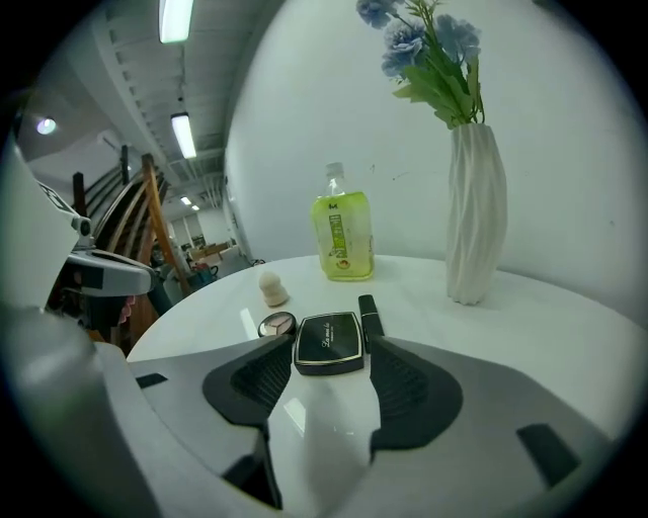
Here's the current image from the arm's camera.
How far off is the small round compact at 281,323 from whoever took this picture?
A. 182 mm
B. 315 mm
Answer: A
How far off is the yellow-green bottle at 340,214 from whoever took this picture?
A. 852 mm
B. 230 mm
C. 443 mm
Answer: B
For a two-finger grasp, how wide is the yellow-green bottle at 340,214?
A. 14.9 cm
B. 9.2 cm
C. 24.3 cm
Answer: B
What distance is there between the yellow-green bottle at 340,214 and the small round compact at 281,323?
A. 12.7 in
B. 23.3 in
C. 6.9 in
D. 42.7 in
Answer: C
